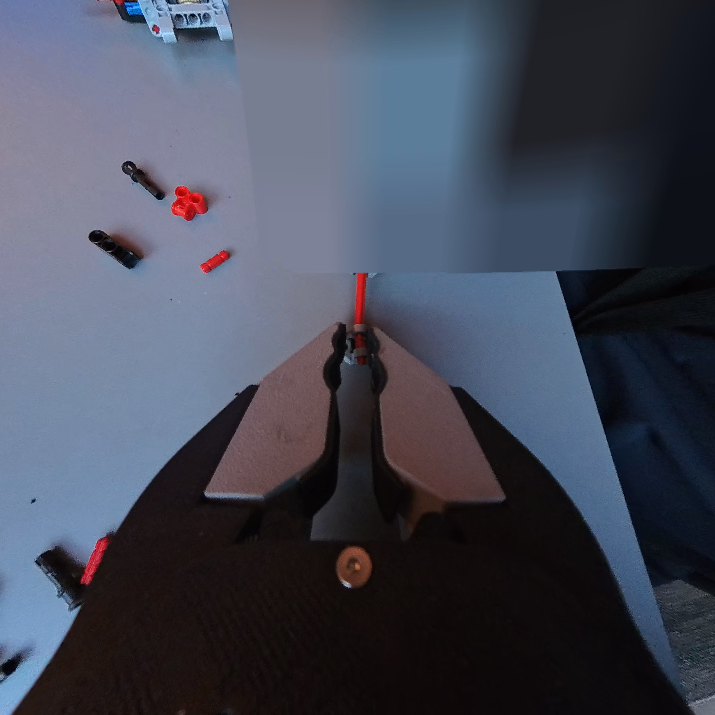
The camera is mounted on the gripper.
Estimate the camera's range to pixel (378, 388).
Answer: 10.5 centimetres
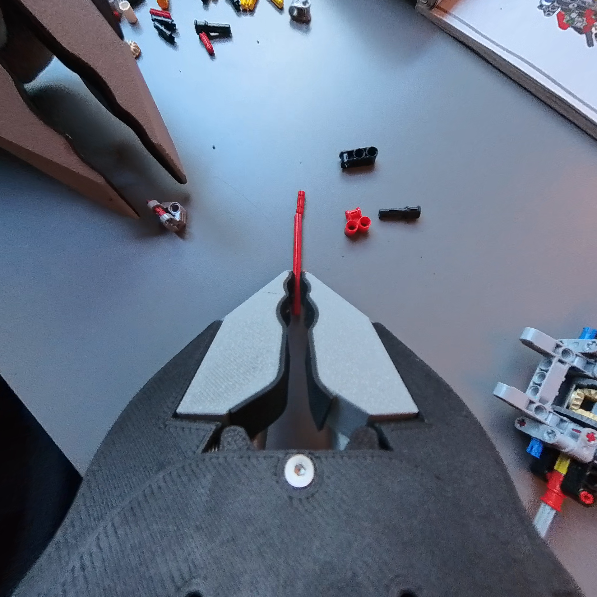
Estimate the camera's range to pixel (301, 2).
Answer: 17.2 centimetres
